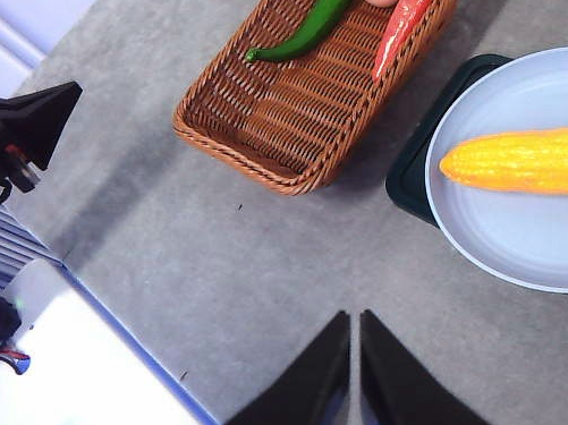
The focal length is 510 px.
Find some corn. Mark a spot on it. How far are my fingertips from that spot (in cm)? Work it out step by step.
Where the fingertips would meet: at (356, 325), depth: about 12.3 cm
Corn: at (544, 160), depth: about 34.5 cm
Ahead = object depth - fingertip depth = 34.5 - 12.3 = 22.2 cm
Right of the fingertips: about 12.8 cm
Down from the fingertips: about -5.8 cm
Total distance = sqrt(ahead^2 + right^2 + down^2) = sqrt(22.2^2 + 12.8^2 + (-5.8)^2) = 26.3 cm
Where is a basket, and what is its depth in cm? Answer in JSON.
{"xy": [263, 119], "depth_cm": 51.9}
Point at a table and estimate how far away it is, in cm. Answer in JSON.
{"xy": [209, 262], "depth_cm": 47.3}
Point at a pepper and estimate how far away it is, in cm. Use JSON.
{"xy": [315, 18], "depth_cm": 51.7}
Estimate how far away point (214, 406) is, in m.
0.406
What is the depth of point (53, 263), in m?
0.549
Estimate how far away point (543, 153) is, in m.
0.345
